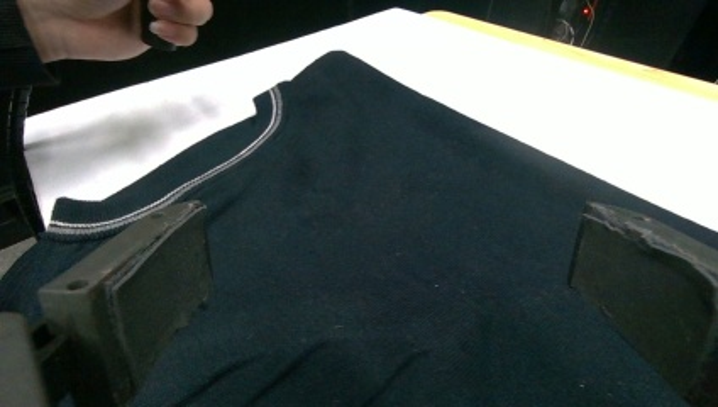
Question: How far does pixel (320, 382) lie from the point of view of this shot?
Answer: About 15.2 cm.

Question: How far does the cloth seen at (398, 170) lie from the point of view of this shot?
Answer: About 25.8 cm.

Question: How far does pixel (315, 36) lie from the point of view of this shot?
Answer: About 46.5 cm.

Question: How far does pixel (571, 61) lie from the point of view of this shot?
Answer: About 40.3 cm.

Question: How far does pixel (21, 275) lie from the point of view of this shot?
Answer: About 18.8 cm.

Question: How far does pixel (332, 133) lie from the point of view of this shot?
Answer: About 29.1 cm.

